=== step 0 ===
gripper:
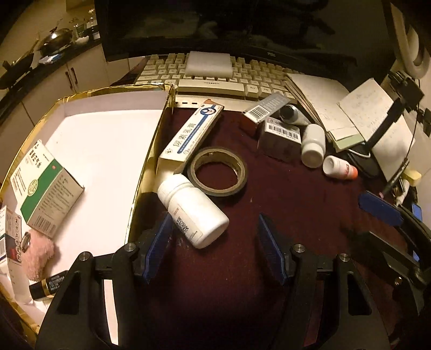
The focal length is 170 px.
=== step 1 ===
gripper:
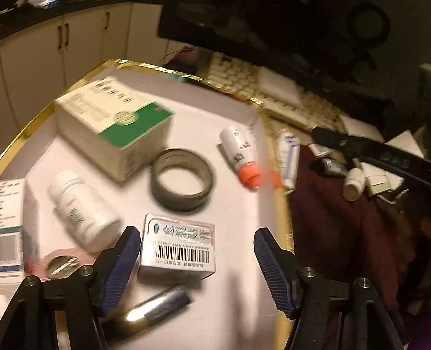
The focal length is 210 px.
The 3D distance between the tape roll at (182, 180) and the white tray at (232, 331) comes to 5 inches.
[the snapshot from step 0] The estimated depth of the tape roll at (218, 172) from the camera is 7 inches.
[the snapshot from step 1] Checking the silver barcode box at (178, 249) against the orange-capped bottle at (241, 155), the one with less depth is the silver barcode box.
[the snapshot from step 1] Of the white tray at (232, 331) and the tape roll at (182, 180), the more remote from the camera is the tape roll.
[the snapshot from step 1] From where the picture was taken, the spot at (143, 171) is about 7 inches away.
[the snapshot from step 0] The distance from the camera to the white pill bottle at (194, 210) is 5 inches.
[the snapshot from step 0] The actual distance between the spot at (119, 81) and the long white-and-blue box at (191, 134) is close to 11 inches.
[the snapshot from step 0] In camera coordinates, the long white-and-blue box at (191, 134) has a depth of 7 inches.
